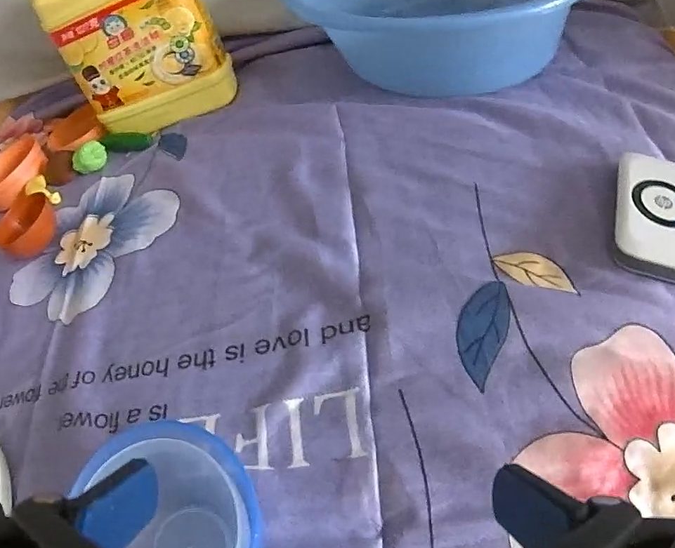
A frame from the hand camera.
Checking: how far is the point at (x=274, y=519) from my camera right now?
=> About 22.8 cm.
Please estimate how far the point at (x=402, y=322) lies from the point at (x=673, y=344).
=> About 15.1 cm.
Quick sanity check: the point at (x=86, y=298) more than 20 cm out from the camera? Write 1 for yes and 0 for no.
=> 1
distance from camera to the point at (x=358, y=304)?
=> About 29.9 cm.
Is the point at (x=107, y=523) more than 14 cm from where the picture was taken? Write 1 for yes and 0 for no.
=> 0
